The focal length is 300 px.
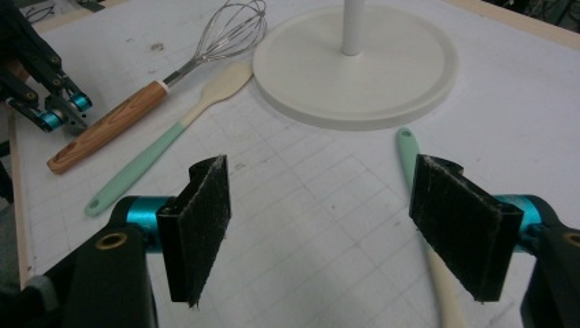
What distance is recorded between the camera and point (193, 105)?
29.6 centimetres

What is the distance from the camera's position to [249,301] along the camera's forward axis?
0.177m

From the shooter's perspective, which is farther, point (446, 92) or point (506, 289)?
point (446, 92)

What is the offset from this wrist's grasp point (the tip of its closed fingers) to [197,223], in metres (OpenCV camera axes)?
(-0.033, 0.007, -0.035)

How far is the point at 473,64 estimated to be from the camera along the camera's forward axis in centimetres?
29.3

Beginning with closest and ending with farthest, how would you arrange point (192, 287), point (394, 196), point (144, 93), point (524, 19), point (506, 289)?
point (192, 287), point (506, 289), point (394, 196), point (144, 93), point (524, 19)

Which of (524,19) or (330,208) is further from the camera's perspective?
(524,19)

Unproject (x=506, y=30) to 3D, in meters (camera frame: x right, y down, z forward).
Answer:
(0.240, -0.148, 0.326)

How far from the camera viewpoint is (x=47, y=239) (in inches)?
8.58

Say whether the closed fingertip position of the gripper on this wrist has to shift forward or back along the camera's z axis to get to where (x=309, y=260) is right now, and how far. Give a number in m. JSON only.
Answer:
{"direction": "forward", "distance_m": 0.076}

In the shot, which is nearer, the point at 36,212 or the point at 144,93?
the point at 36,212

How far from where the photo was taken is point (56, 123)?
0.261m

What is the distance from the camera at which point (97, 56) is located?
1.238 feet

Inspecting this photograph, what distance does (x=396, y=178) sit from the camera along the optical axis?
0.722 feet

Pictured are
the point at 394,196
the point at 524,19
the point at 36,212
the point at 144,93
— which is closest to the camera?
the point at 394,196

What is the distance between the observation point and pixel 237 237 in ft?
0.668

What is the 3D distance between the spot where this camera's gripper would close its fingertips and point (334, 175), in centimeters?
11.7

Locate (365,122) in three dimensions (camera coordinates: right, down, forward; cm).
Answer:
(6.3, -3.4, 24.6)

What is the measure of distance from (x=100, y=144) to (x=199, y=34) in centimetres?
20.0

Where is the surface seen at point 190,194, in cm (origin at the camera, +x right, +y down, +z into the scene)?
(-2.6, 0.8, 7.8)

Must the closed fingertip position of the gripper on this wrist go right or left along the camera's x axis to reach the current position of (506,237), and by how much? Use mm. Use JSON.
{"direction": "right", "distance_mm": 41}

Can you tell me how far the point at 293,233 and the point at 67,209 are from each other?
18.1 cm

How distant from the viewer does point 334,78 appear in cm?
28.3

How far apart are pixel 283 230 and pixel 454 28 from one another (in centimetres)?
31.1

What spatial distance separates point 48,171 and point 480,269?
32.2cm

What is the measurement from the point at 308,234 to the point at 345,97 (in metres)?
0.130

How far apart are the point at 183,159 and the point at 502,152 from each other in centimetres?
25.5
